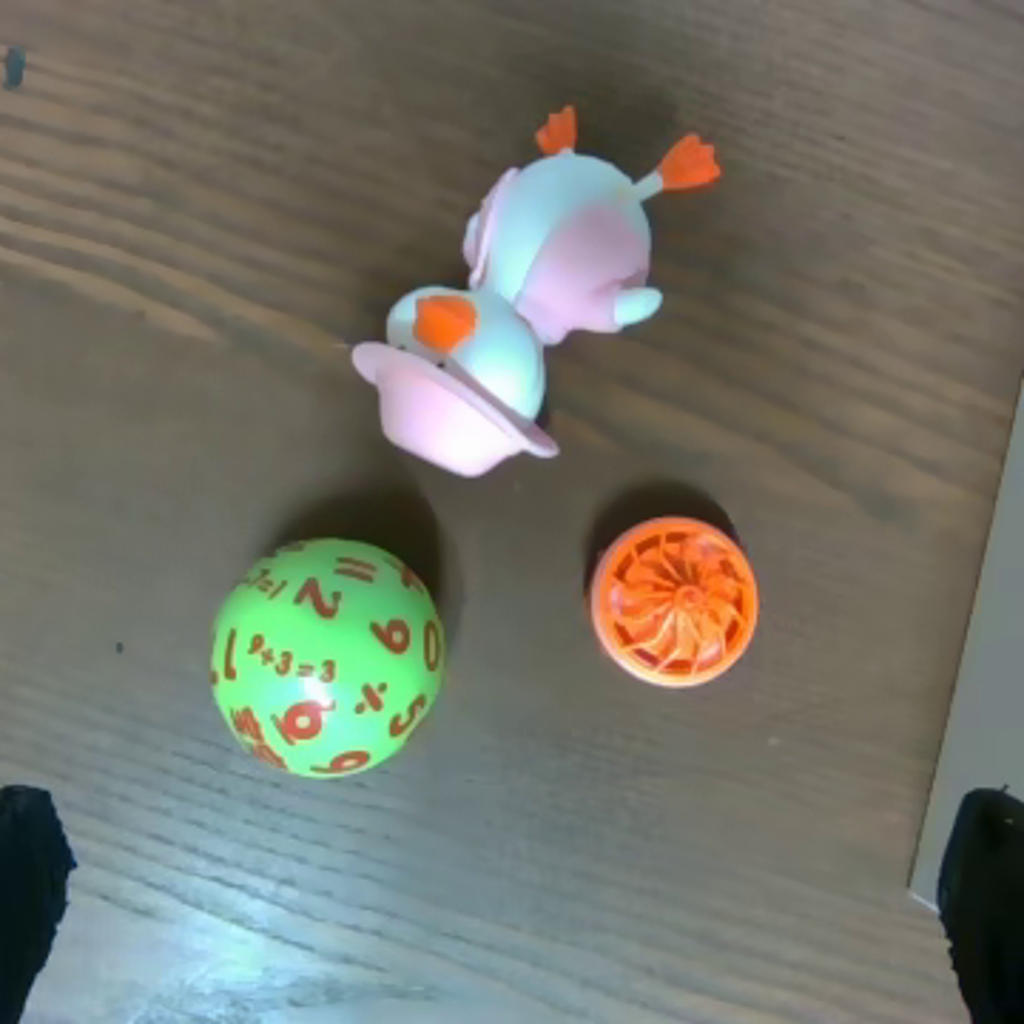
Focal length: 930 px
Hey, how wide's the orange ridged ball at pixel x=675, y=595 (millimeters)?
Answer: approx. 52 mm
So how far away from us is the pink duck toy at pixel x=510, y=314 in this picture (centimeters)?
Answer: approx. 26.6 cm
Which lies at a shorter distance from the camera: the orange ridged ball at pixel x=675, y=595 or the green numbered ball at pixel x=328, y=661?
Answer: the green numbered ball
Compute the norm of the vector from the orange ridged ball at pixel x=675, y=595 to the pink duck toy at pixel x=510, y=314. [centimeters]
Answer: approx. 9.7 cm
